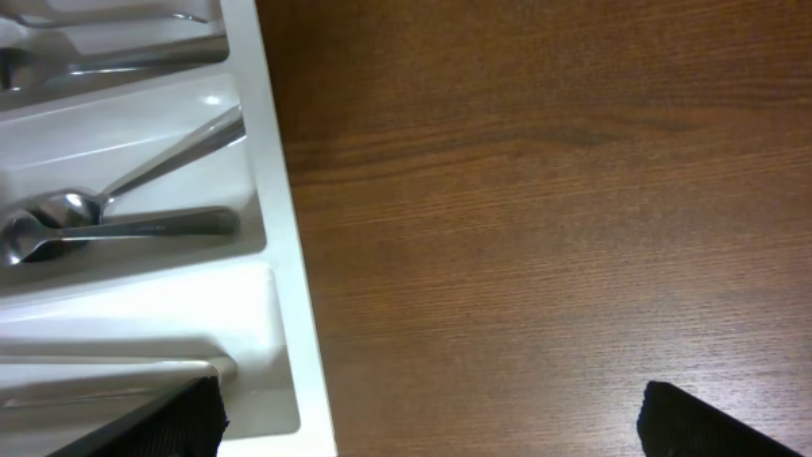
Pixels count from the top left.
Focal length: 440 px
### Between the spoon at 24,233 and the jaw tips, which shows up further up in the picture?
the spoon at 24,233

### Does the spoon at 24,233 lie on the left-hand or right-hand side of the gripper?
left

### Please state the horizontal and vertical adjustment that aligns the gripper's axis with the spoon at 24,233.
left: 275 mm, down: 46 mm

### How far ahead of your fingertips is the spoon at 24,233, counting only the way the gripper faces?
approximately 196 mm

